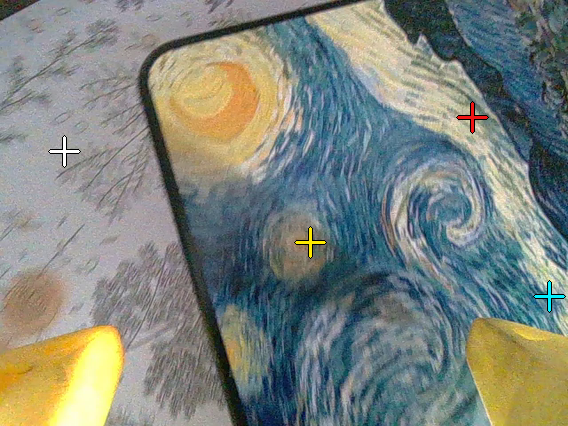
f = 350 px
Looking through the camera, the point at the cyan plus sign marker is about 101 millimeters away.
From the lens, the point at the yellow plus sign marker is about 100 millimeters away.
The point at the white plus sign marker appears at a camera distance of 184 millimeters.
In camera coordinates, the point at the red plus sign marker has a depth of 110 millimeters.
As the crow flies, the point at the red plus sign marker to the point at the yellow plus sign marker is 67 millimeters.
